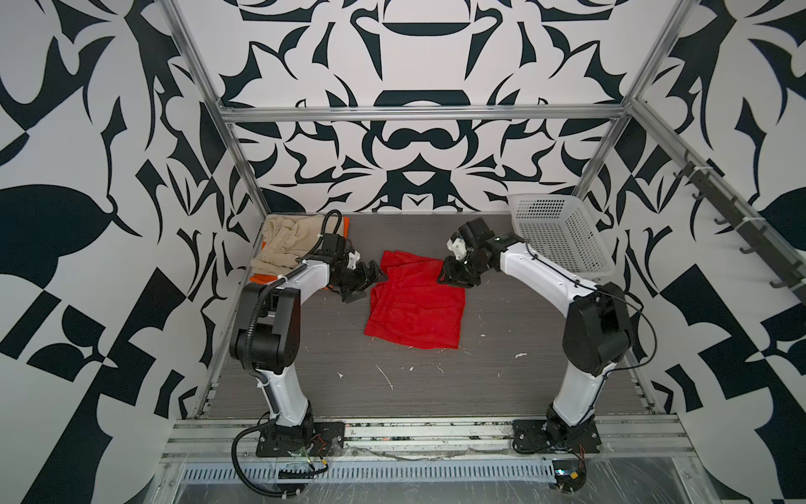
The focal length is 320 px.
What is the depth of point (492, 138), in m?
1.050
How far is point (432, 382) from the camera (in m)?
0.840
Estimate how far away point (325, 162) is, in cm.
112.1
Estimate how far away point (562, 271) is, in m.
0.564
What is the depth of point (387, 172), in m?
1.155
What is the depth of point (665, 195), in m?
0.826
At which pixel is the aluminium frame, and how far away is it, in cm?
(738, 208), 61.8 cm
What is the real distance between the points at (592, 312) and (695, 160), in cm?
53.1
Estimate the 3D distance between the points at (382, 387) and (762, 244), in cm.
83.4
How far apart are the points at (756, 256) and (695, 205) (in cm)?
19.8
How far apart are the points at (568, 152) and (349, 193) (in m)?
0.795
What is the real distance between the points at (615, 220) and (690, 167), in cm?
32.4
